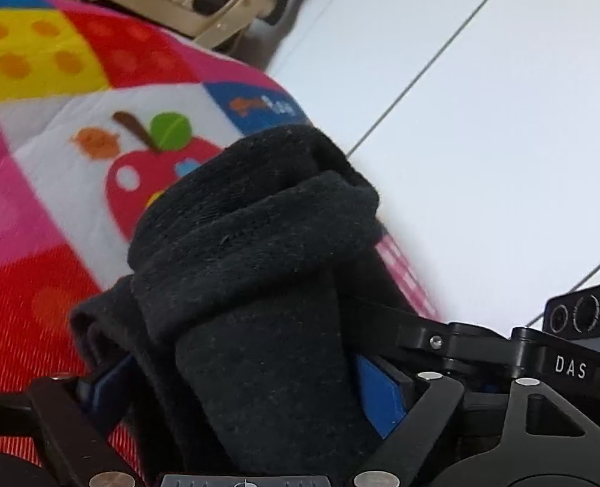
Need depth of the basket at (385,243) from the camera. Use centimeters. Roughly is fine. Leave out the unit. not in this picture
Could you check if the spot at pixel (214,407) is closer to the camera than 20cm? yes
